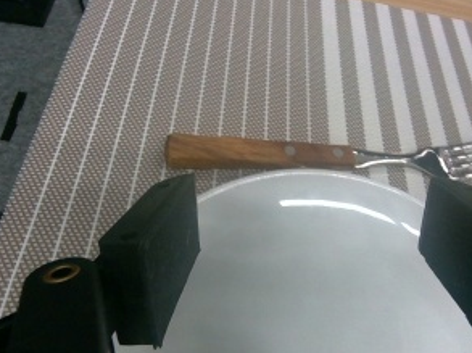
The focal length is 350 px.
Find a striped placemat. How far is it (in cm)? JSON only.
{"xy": [313, 68], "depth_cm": 23.0}
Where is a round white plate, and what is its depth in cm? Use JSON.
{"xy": [318, 303], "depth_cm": 15.8}
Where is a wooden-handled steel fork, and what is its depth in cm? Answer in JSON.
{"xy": [467, 160], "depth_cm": 21.9}
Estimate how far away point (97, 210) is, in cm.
16.2
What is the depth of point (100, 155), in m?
0.175
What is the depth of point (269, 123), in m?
0.203
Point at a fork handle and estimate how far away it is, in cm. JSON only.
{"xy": [194, 152], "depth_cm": 16.8}
